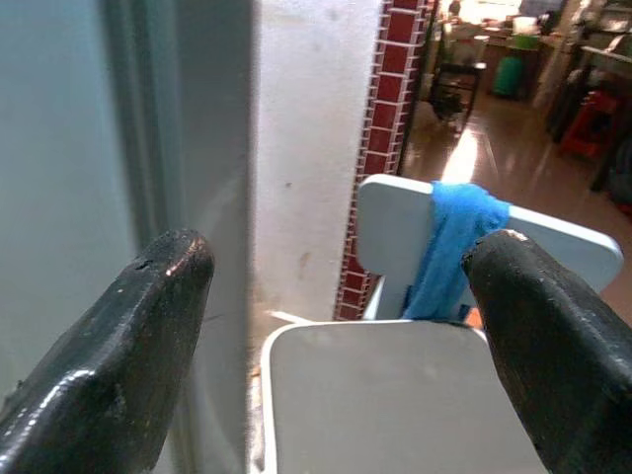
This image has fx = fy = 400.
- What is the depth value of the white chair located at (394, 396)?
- Depth: 19.8 inches.
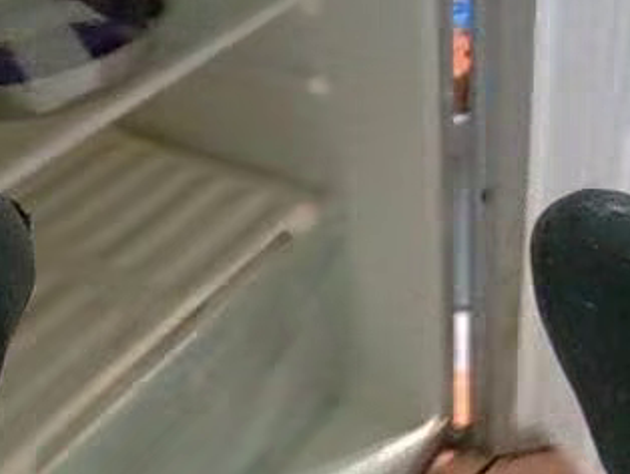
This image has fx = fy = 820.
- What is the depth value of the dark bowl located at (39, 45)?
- Depth: 17.0 inches.
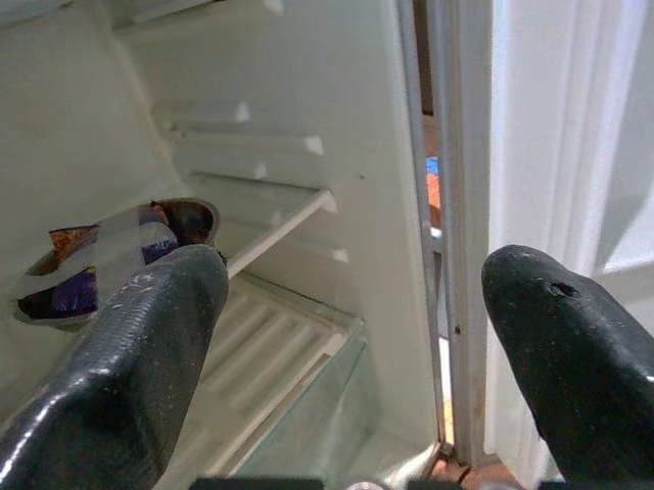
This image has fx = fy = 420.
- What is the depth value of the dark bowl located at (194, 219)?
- Depth: 14.2 inches.
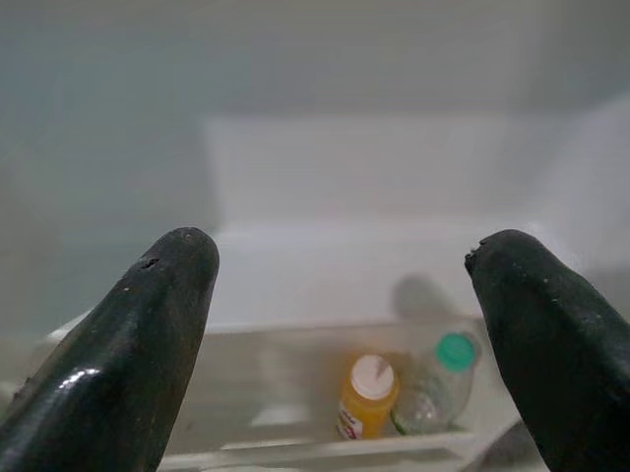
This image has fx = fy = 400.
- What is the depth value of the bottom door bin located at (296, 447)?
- Depth: 16.1 inches.
